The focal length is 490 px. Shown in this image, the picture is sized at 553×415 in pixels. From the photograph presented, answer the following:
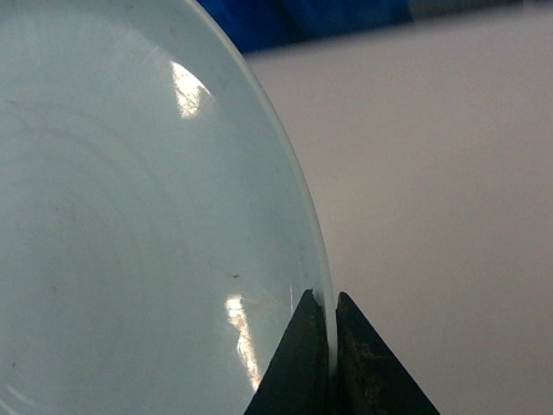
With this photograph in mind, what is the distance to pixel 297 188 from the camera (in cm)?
9.9

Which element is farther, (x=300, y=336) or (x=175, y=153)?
(x=175, y=153)

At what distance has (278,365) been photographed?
7.6cm

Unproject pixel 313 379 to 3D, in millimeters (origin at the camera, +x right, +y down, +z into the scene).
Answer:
(6, 26, 74)

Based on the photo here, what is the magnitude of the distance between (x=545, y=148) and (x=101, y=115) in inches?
8.44

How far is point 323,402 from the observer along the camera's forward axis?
0.07 metres

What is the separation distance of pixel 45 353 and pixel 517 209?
212mm

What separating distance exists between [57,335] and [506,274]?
0.19m

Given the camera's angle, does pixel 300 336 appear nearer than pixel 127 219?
Yes

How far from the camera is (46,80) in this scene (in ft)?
0.42

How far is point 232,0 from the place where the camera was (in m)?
0.40

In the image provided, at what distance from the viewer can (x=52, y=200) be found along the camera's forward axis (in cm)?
12.9

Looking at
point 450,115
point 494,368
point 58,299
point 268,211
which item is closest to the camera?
point 268,211

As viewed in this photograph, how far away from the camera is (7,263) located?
0.14 metres

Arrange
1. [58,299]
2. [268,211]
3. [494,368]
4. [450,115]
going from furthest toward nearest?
[450,115] > [494,368] > [58,299] > [268,211]

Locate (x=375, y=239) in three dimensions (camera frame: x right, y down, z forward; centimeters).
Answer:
(5.4, 1.8, 26.5)

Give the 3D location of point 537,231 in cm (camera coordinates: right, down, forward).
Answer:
(12.4, 1.1, 22.9)

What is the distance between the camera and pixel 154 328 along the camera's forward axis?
12.1 centimetres

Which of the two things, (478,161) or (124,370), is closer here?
(124,370)

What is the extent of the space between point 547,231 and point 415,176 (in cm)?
7.0

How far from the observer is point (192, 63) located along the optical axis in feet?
0.35

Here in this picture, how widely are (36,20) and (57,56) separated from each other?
11mm

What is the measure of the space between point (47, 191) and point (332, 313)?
0.282 ft
